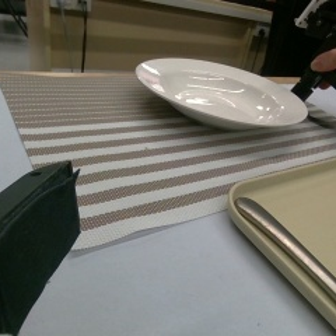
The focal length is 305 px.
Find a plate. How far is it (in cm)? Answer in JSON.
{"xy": [219, 91], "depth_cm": 43.6}
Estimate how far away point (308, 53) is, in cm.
153.6
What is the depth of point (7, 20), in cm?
334.9
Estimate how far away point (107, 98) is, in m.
0.362
